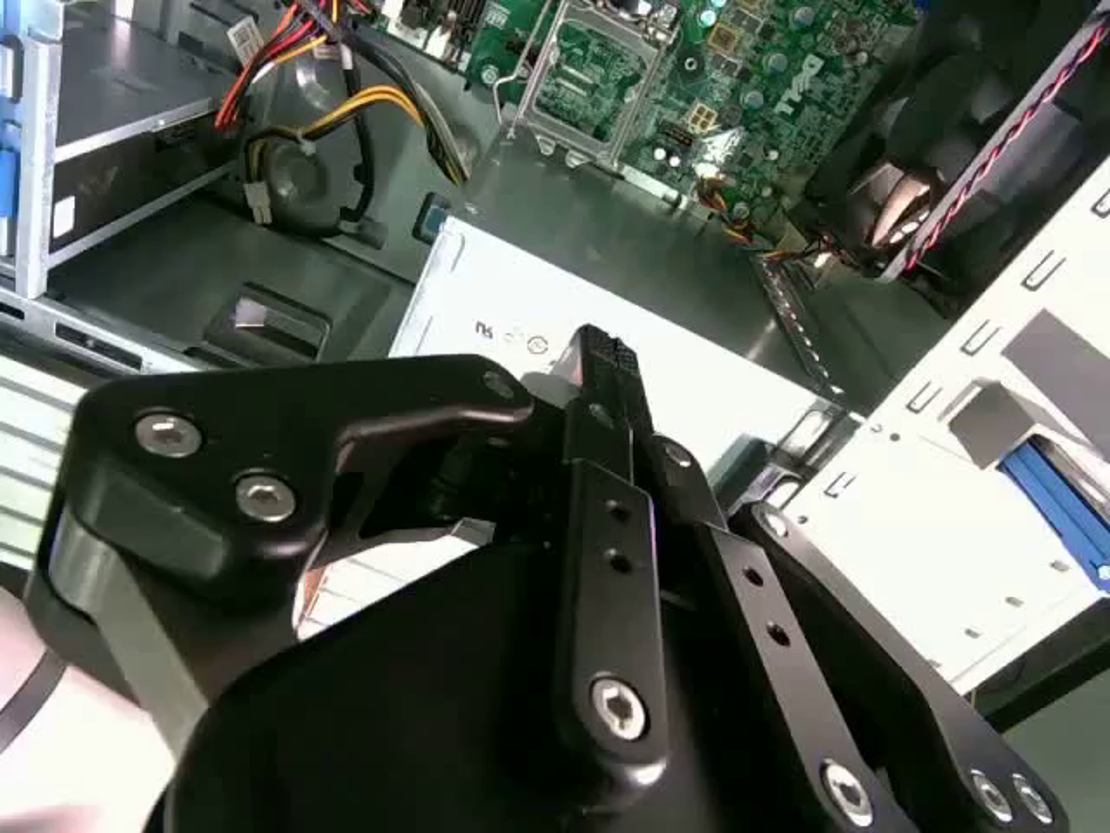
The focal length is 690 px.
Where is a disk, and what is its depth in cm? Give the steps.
Pixel: (1062, 507)
Opposite edges: (1053, 528), (1088, 500)
Apparent span = √((1088 - 1053)² + (528 - 500)²) = 45 px
Physical span ≈ 2.0 cm
Distance = focal length · physical span / apparent span = 690 · 2.0 / 45 = 30.7 cm
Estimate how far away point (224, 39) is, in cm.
30.2
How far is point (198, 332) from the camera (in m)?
0.246
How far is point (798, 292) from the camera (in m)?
0.309
